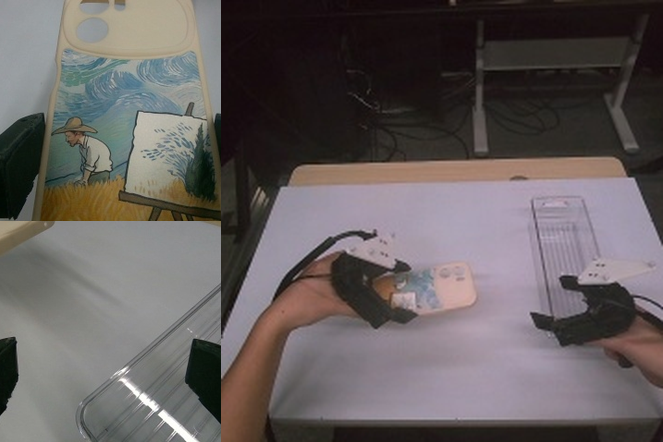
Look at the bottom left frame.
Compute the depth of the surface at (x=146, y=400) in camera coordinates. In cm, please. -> Along the camera's viewing axis, the surface at (x=146, y=400) is 16.7 cm out.
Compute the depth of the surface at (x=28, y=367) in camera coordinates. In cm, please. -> Along the camera's viewing axis, the surface at (x=28, y=367) is 18.3 cm out.
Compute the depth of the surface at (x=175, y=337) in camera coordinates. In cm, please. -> Along the camera's viewing axis, the surface at (x=175, y=337) is 20.5 cm out.
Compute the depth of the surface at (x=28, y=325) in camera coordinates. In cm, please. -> Along the camera's viewing axis, the surface at (x=28, y=325) is 21.4 cm out.
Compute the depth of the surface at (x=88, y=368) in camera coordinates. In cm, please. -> Along the camera's viewing axis, the surface at (x=88, y=368) is 18.3 cm out.
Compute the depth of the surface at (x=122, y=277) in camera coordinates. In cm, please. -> Along the camera's viewing axis, the surface at (x=122, y=277) is 26.0 cm out.
